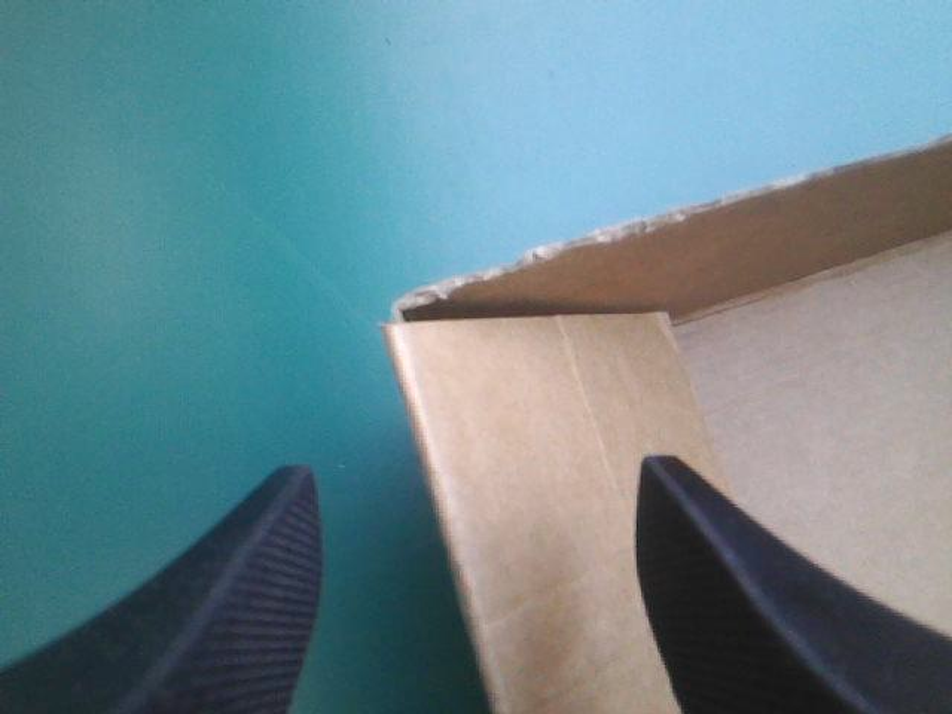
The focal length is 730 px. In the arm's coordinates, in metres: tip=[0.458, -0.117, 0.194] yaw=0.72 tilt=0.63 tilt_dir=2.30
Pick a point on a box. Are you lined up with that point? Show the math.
Box: pixel (759, 335)
Going straight down, the gripper lands at: (480, 513)
Error right in the picture ≈ 0.091 m
Error up in the picture ≈ 0.054 m
Picture right, in the arm's axes = (cos(yaw), sin(yaw)) = (cos(0.72), sin(0.72)) = (0.752, 0.659)
Picture up, in the arm's axes = (-sin(yaw), cos(yaw)) = (-0.659, 0.752)
Move = error right × picture right + error up × picture up = 0.091 × (0.752, 0.659) + 0.054 × (-0.659, 0.752) = (0.033, 0.101) m
Target = tip + move = (0.458, -0.117) + (0.033, 0.101) = (0.491, -0.016) m
Length of the move = √(0.033² + 0.101²) = 0.106 m
Lined up (within 0.02 m)? 0.106 ≥ 0.02, so no
